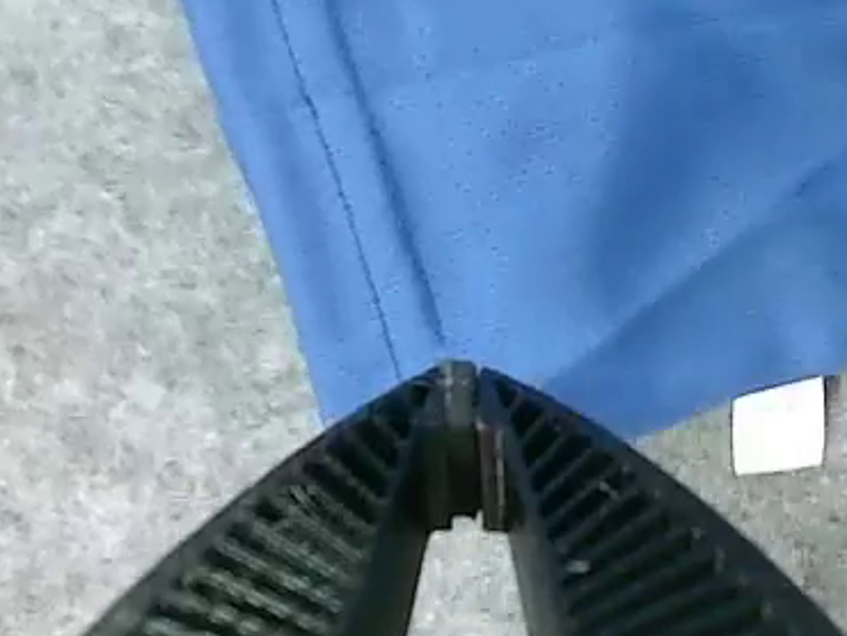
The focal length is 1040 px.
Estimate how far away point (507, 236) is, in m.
0.157
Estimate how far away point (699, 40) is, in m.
0.152
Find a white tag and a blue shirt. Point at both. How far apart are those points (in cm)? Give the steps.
White tag: pixel (779, 426), depth ≈ 16.4 cm
Blue shirt: pixel (726, 21), depth ≈ 15.2 cm
Difference in the image plane ≈ 6.2 cm
Depth difference = 16.4 − 15.2 = 1.2 cm
Total distance = √(difference in the image plane² + depth difference²) = √(6.2² + 1.2²) = 6.3 cm
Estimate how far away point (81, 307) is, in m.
0.167
